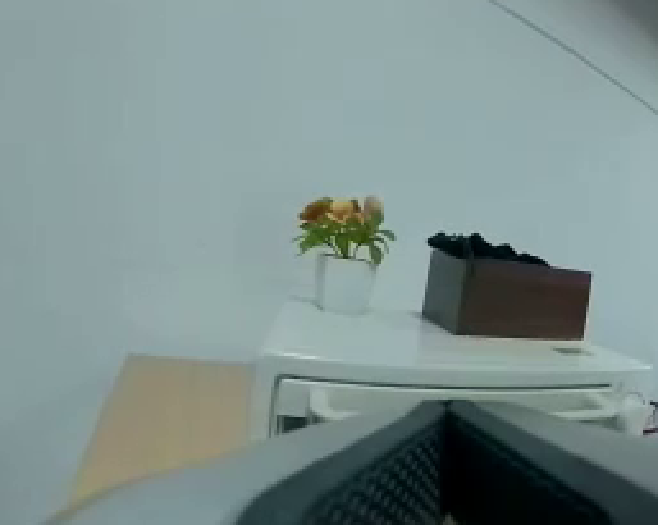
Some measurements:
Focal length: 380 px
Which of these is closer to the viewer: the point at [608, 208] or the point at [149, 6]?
Should be the point at [149, 6].
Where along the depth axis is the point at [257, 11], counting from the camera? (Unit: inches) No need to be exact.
It's 40 inches away.
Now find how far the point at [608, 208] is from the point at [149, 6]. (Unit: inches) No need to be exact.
Approximately 77 inches.
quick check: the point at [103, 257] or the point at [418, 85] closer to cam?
The point at [103, 257] is nearer the lens.
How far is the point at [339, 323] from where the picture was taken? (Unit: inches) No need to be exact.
That's 17 inches.
